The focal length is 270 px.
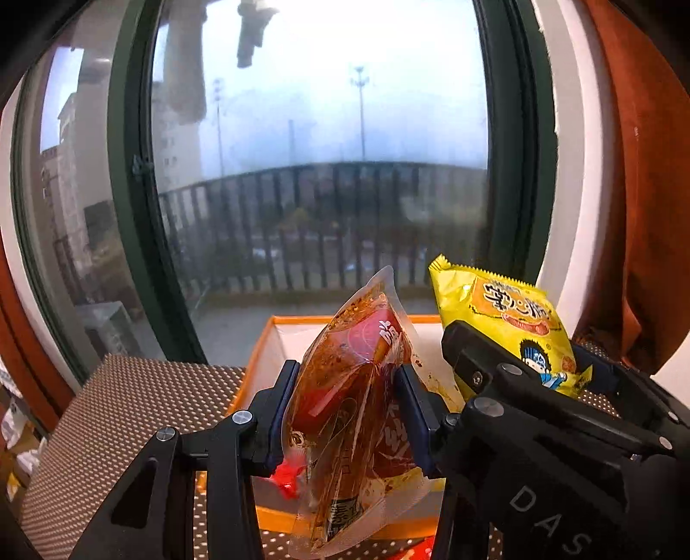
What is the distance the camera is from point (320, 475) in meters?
0.09

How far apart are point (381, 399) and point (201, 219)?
544mm

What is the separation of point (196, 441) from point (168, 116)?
61.7 cm

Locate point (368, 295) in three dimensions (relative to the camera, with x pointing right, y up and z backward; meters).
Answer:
(0.010, 0.002, -0.132)

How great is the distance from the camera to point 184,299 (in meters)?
0.58

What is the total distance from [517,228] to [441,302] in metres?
0.48

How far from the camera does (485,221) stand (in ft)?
1.59

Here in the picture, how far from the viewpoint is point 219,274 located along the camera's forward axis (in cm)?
54.7

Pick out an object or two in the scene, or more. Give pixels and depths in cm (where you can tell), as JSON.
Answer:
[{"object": "brown dotted mat", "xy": [142, 401], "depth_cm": 32.5}, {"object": "dark-framed window", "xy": [130, 181]}, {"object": "orange curtain", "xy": [638, 172]}, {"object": "orange-rimmed box", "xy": [276, 321], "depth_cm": 33.2}]

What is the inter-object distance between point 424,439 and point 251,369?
8.53 inches

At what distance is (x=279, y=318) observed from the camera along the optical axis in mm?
332

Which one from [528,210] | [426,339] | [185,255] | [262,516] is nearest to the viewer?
[262,516]

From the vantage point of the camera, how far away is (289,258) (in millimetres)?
533

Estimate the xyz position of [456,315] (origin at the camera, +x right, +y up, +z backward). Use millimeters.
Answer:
(51, -7, -119)

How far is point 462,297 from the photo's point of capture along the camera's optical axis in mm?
122

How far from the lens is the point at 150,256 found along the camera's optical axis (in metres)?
0.46

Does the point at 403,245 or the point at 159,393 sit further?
the point at 403,245

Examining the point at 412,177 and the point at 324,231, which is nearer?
the point at 412,177
